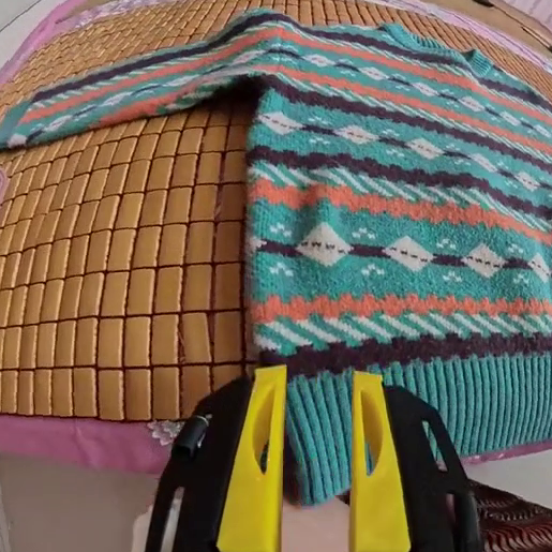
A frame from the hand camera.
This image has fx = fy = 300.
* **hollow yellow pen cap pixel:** Not in view
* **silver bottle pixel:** Not visible
